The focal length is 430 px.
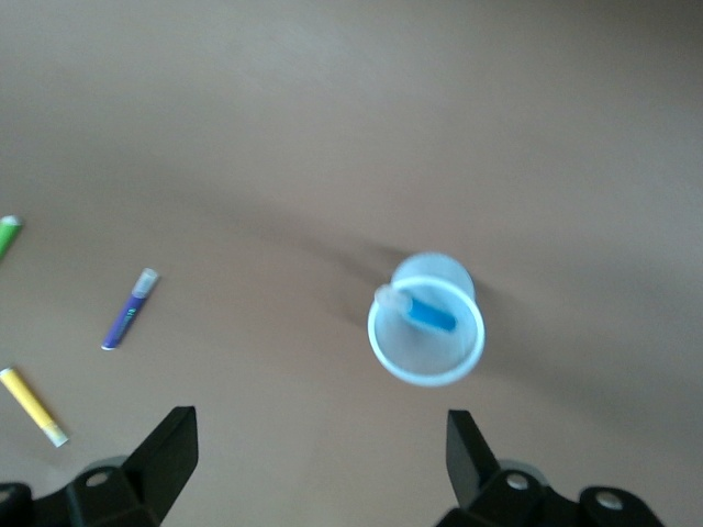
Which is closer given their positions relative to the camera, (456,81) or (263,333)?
(456,81)

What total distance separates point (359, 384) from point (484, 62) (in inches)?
13.35

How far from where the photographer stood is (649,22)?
323 millimetres

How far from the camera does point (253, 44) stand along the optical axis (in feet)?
1.310

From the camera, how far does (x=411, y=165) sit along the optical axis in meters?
0.393

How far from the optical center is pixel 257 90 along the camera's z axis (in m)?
0.409

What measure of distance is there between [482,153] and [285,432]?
382mm

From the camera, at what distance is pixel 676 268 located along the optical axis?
1.188 ft

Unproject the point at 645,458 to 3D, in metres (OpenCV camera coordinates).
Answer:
(0.285, 0.189, 0.412)

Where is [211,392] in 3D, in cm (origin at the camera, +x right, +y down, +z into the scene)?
(-17.5, 15.7, 52.0)

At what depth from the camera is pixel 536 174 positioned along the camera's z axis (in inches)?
14.55

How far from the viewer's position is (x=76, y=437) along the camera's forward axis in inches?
23.66

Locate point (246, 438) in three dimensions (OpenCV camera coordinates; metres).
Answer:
(-0.133, 0.215, 0.525)

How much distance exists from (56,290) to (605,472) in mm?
669

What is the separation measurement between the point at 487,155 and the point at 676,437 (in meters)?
0.322

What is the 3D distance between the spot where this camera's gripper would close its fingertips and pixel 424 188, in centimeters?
27.7

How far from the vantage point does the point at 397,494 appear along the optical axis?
0.493m

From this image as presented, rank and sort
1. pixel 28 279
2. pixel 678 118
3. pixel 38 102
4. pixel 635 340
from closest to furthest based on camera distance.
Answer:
pixel 678 118 < pixel 635 340 < pixel 38 102 < pixel 28 279

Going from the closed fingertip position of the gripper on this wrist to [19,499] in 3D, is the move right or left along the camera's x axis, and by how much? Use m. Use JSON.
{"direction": "left", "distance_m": 0.067}

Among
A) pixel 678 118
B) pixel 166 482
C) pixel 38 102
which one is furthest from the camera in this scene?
pixel 38 102

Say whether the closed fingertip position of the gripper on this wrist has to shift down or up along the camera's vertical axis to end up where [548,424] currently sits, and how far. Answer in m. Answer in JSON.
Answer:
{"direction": "down", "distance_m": 0.101}

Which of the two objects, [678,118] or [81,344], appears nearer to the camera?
[678,118]

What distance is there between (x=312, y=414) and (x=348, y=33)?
1.311 feet

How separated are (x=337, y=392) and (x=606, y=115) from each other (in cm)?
37.2

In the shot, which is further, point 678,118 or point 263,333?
point 263,333

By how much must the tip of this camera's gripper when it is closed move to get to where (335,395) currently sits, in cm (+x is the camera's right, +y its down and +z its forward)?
(-1.0, 8.7, 31.5)

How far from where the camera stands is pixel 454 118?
0.374 meters
